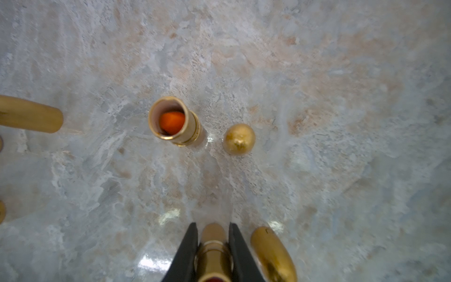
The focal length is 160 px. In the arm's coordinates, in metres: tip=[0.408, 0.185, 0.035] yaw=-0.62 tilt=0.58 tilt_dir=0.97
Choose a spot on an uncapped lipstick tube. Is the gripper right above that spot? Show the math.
Uncapped lipstick tube: pixel (213, 258)
Going straight down, the gripper lands at: (216, 231)
Gap right in the image ≈ -0.002 m
Gap up in the image ≈ -0.003 m
Image right, in the arm's axes = (cos(yaw), sin(yaw)) = (cos(-0.62), sin(-0.62)) = (0.814, -0.581)
Image up, in the arm's axes = (-sin(yaw), cos(yaw)) = (0.581, 0.814)
Move = gap right · image right + gap up · image up = -0.002 · (0.814, -0.581) + (-0.003) · (0.581, 0.814) = (-0.003, -0.001) m
Target = tip + move = (0.408, 0.185) + (-0.003, -0.001) = (0.405, 0.184) m
Distance to move = √((-0.003)² + (-0.001)²) = 0.003 m
Lined up (within 0.02 m)? 0.003 < 0.02, so yes
